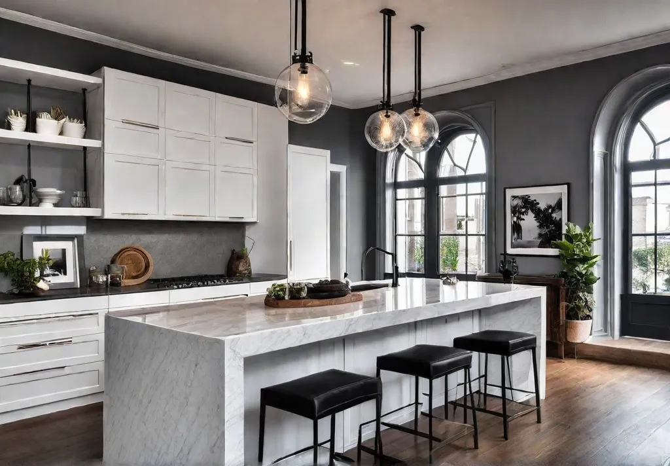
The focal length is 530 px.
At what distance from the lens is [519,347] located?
3.46m

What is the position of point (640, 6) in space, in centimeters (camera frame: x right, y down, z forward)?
(244, -180, 422)

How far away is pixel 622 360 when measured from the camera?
16.5 feet

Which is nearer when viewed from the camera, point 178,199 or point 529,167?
point 178,199

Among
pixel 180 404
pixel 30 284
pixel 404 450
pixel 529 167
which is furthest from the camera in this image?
pixel 529 167

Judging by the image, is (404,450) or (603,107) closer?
(404,450)

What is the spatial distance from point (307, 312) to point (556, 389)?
2670 mm

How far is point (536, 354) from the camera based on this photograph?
4.05m

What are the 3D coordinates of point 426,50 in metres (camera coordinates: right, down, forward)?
(0.89, -1.78, 5.15)

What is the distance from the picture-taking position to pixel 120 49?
16.1 feet

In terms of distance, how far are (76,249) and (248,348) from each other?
121 inches

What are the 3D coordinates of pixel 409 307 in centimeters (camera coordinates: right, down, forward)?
(41, 41, 289)

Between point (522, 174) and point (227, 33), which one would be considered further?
point (522, 174)

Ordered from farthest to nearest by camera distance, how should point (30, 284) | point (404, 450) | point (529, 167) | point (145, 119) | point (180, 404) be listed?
point (529, 167) > point (145, 119) > point (30, 284) > point (404, 450) > point (180, 404)

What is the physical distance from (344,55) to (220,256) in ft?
8.06

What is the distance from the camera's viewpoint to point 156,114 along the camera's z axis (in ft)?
15.5

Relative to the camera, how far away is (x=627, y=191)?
18.1 feet

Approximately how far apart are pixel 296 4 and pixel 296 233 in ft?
8.78

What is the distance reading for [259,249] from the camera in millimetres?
5871

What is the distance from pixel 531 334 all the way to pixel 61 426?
330 centimetres

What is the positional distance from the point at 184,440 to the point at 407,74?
15.9ft

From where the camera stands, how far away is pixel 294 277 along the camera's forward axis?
5977 mm

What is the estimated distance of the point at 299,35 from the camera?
4.70 metres
